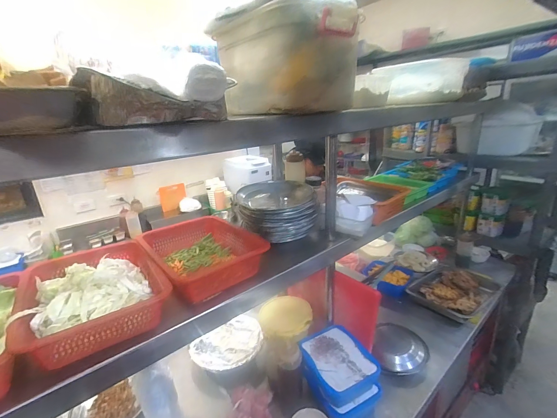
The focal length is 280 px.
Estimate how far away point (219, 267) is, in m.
0.649
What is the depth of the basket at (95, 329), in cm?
54.5
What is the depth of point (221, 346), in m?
0.946
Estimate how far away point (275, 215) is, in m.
0.777
